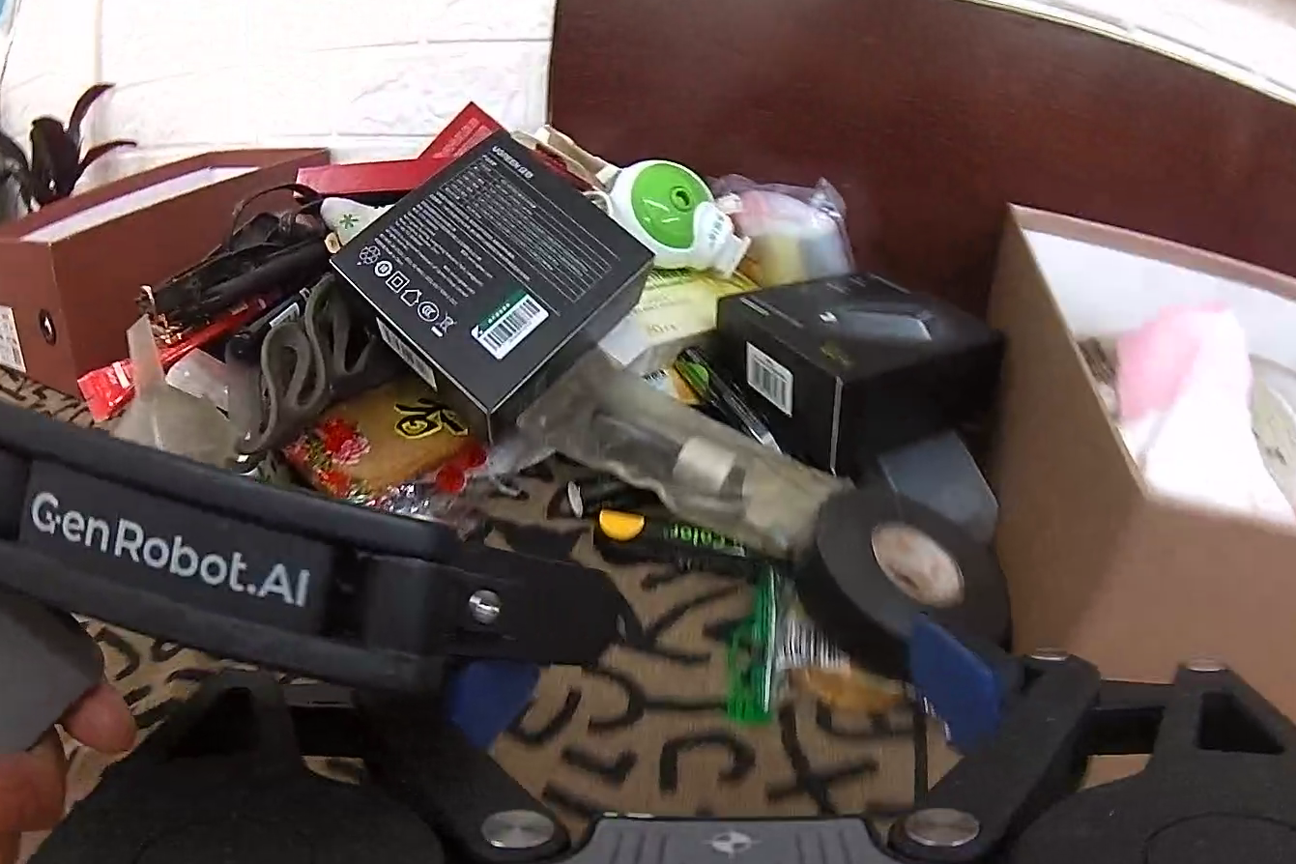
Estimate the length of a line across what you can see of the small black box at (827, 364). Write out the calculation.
Actual size ≈ 12.6 cm
Endpoints: (716, 324), (965, 415)
Apparent size = √((965 - 716)² + (415 - 324)²) = 265 px
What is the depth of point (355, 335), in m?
0.294
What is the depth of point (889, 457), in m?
0.310
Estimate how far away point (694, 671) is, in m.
0.237
